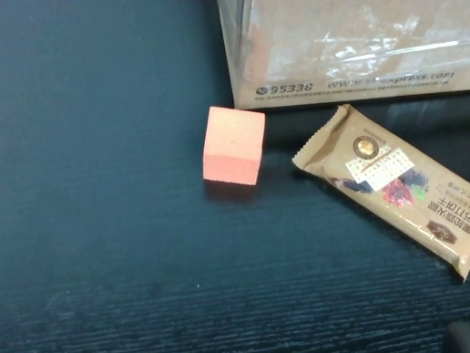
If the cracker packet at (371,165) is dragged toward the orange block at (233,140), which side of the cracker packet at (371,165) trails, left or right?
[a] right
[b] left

[a] right

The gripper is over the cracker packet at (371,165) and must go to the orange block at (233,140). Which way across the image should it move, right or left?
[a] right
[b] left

[b] left

